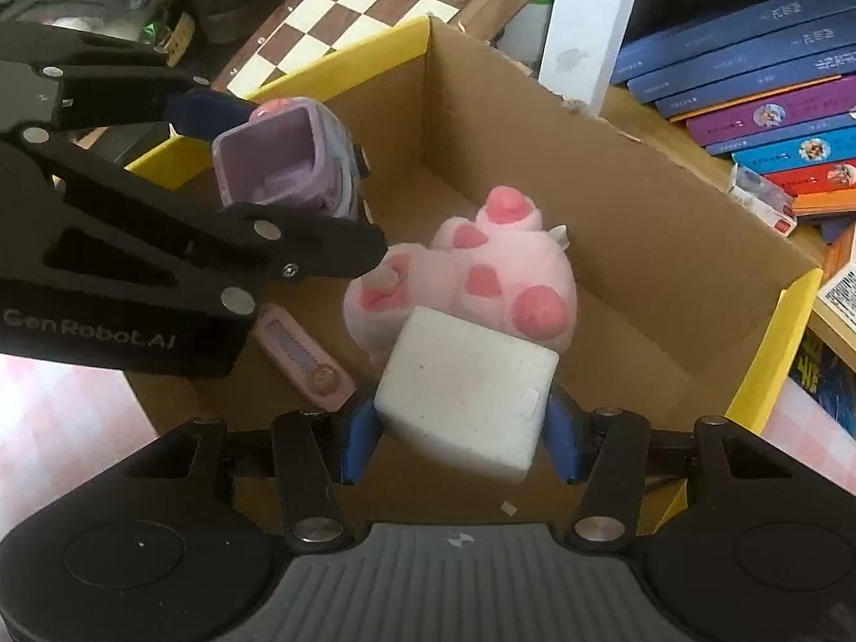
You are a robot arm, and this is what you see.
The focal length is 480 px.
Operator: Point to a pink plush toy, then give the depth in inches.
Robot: (474, 272), 7.9 in
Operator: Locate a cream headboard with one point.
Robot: cream headboard not found
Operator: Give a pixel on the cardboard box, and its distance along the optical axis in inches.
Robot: (653, 246), 8.7 in
